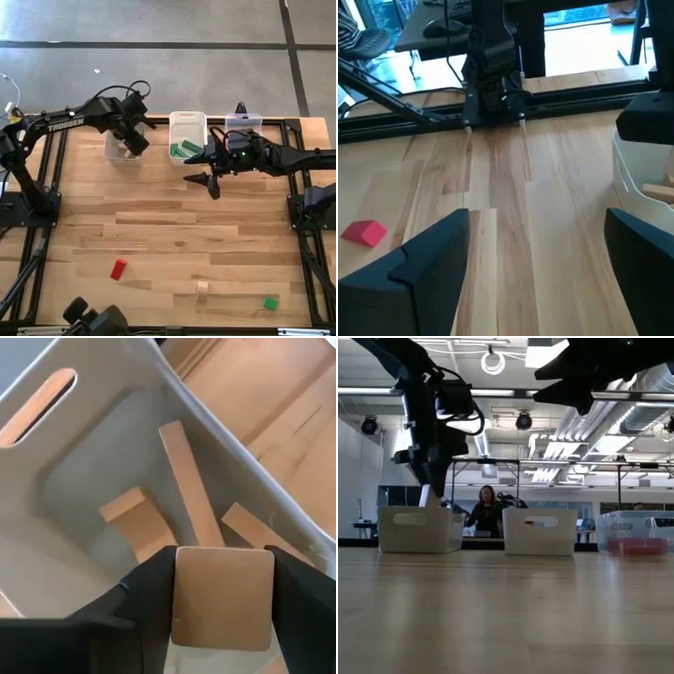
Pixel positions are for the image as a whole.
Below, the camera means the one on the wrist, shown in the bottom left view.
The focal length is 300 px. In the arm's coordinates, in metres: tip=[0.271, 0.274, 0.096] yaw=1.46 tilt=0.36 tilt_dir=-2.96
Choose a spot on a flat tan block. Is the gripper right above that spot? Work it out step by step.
Flat tan block: pixel (221, 596)
Where the gripper would land: (224, 561)
Error right in the picture: about 0.000 m
Error up in the picture: about -0.007 m
Picture right, in the arm's axes = (cos(yaw), sin(yaw)) = (cos(1.46), sin(1.46)) = (0.111, 0.994)
Picture up, in the arm's axes = (-sin(yaw), cos(yaw)) = (-0.994, 0.111)
Move = error right * picture right + error up * picture up = 0.000 * (0.111, 0.994) + (-0.007) * (-0.994, 0.111) = (0.007, -0.001) m
Target = tip + move = (0.271, 0.274) + (0.007, -0.001) = (0.278, 0.273) m
Length of the move = sqrt(0.007^2 + (-0.001)^2) = 0.007 m
Lined up (within 0.02 m)? 0.007 < 0.02, so yes
